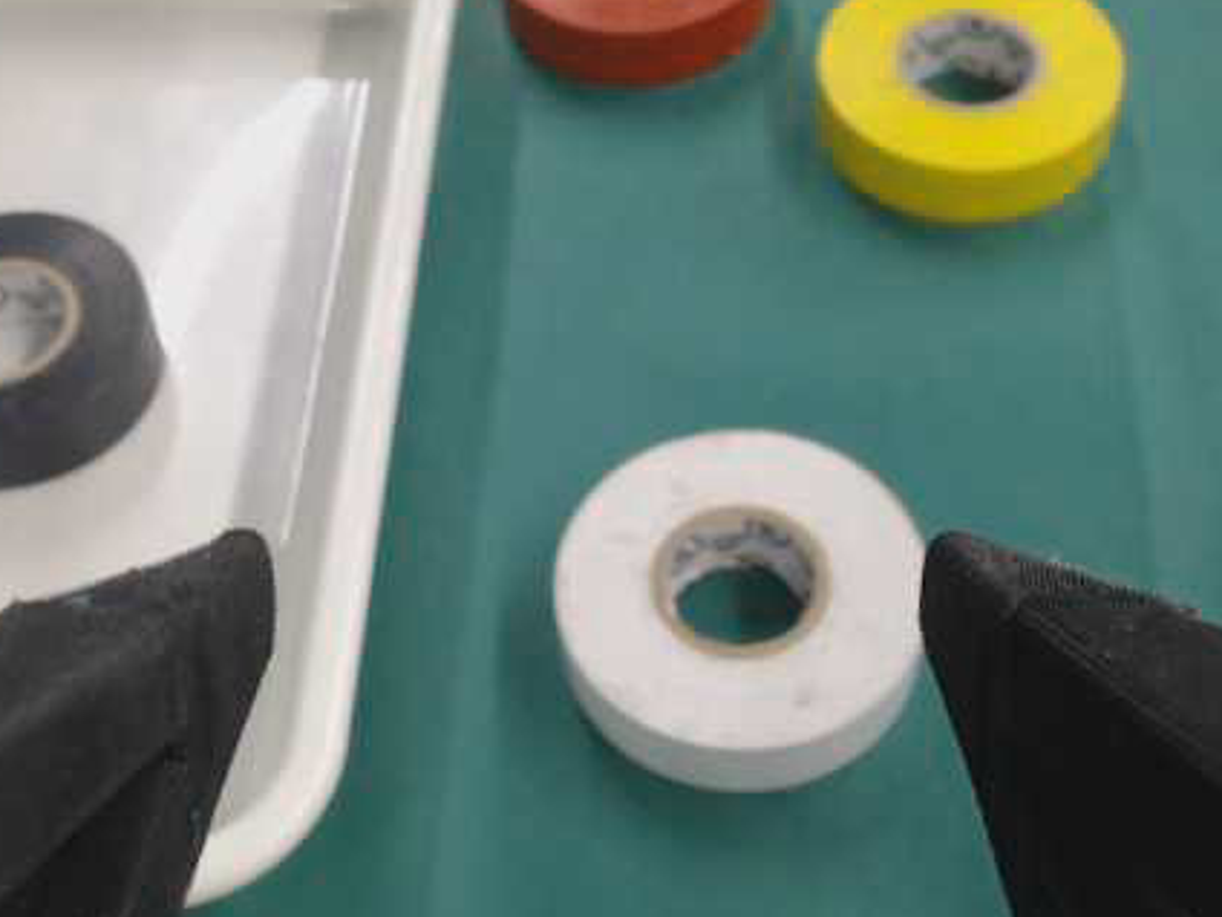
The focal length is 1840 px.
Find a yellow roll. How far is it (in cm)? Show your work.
Location: (969, 70)
Opposite edges: (819, 90), (1122, 90)
Size in pixels = 1122 - 819 = 303 px
Actual size ≈ 7.3 cm
Distance from the camera = focal length × actual size / size in pixels = 1840 × 7.3 / 303 = 44.3 cm
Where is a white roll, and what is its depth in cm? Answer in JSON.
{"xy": [765, 716], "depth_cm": 35.4}
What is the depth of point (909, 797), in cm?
36.4
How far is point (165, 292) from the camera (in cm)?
44.6
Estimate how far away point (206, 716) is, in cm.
14.7
